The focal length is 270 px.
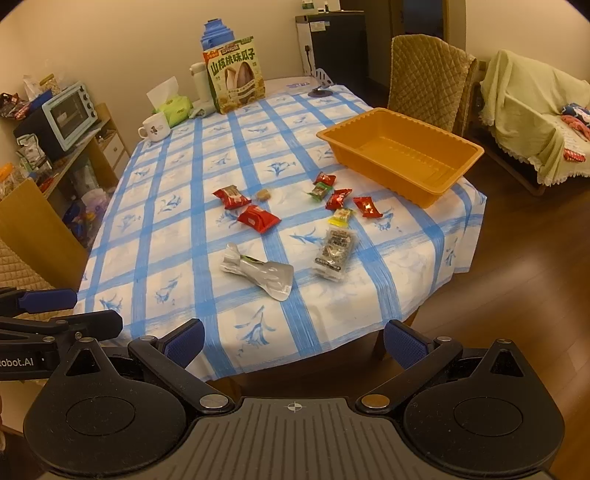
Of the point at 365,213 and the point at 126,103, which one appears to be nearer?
the point at 365,213

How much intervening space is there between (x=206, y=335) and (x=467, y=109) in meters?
1.110

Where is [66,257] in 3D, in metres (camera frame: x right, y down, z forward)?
(-0.894, 0.010, 0.811)

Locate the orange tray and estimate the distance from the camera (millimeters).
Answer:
[400,156], 521 millimeters

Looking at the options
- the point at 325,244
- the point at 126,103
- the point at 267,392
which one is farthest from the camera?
the point at 126,103

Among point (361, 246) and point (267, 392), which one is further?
point (267, 392)

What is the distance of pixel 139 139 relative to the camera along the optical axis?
1441 millimetres

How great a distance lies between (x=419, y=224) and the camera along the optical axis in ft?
1.302

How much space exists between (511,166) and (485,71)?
79.6 cm

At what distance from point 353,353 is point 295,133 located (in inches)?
31.91

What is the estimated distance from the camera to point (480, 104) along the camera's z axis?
1580 mm

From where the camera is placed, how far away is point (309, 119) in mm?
694

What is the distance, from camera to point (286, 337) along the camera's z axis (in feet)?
1.066

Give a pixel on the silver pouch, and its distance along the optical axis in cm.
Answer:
(259, 271), 36.0 cm

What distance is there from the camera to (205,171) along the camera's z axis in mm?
592

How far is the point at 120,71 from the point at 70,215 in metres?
0.861

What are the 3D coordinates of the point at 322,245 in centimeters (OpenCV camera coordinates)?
(4.1, -1.4, 39.8)

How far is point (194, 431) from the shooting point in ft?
0.149

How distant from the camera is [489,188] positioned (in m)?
1.479
